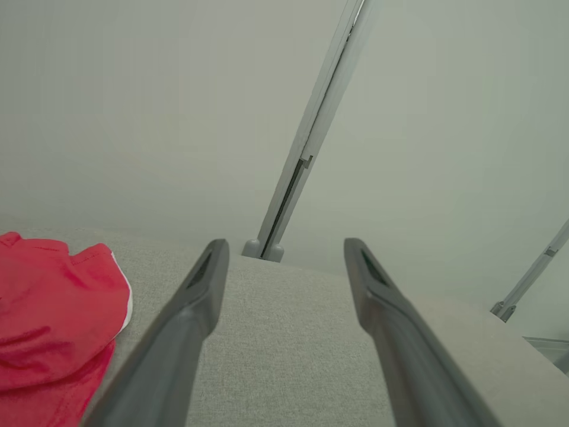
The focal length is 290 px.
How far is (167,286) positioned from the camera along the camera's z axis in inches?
12.76

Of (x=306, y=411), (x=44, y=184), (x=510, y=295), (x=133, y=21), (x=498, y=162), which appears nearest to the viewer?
(x=306, y=411)

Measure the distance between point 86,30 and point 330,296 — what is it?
62.9 cm

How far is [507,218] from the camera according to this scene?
36.67 inches

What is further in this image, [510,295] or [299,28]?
[510,295]

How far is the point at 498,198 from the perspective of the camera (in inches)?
34.87

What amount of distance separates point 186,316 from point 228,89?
2.035ft

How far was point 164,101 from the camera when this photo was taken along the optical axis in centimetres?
60.3

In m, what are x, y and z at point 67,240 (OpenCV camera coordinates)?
(-0.260, 0.032, 0.347)

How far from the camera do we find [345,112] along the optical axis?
2.253 feet

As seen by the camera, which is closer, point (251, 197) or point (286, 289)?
point (286, 289)

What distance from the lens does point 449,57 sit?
2.203 feet

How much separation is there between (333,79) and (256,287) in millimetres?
506

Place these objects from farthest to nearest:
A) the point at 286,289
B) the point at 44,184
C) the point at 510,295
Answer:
the point at 510,295 > the point at 44,184 > the point at 286,289

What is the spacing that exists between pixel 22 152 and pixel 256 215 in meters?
0.507

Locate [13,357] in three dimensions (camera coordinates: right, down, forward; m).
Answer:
(-0.163, 0.087, 0.167)

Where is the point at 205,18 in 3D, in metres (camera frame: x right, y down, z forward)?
(-0.149, -0.366, 0.556)

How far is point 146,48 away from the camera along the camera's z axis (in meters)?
0.557

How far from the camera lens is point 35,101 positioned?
0.555m

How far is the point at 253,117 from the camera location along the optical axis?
651 millimetres

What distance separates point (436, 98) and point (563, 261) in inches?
37.54

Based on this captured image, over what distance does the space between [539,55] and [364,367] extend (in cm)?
89.3

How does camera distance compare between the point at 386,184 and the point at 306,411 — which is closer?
the point at 306,411
